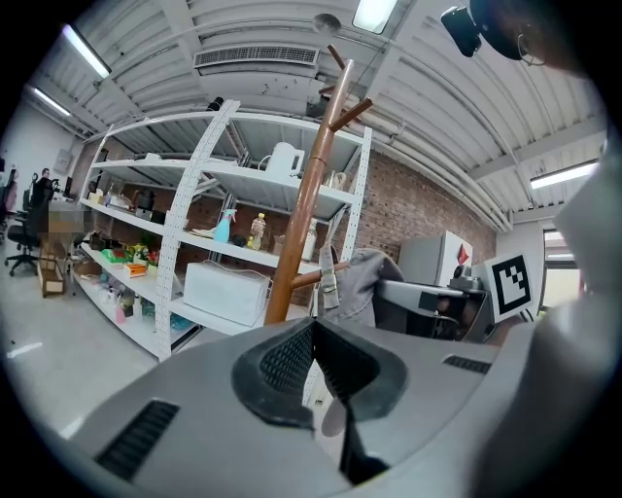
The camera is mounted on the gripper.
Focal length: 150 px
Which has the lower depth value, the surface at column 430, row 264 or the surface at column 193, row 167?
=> The surface at column 193, row 167.
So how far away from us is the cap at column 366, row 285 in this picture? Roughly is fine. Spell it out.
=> Seventeen centimetres.
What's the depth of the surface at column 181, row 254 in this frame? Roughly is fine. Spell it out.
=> One hundred twenty-three centimetres.
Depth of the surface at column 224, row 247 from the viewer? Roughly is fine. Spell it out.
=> Sixty-seven centimetres.
